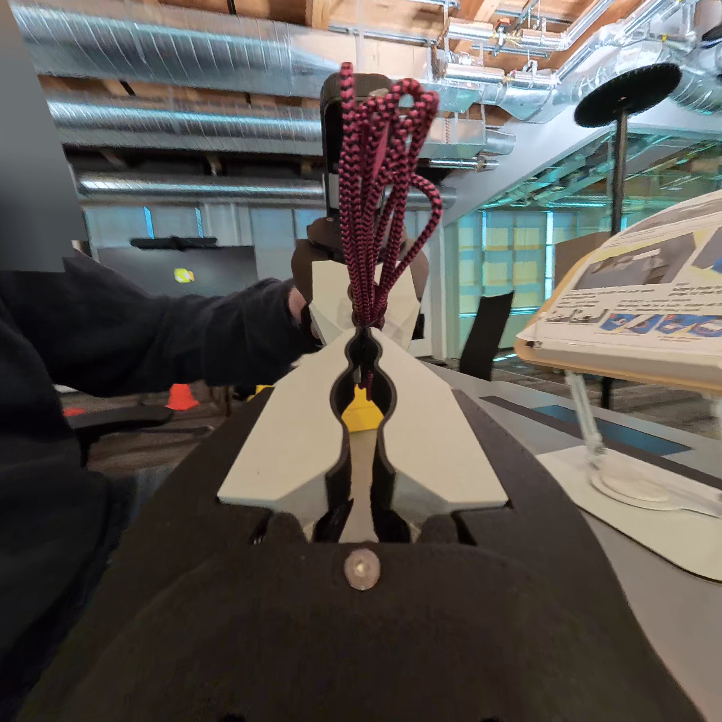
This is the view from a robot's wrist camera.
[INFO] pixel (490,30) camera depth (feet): 8
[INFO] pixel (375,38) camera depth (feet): 9
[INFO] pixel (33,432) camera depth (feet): 1
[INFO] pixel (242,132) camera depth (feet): 10
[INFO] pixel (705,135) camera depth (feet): 9
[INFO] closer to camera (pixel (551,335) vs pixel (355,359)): pixel (355,359)
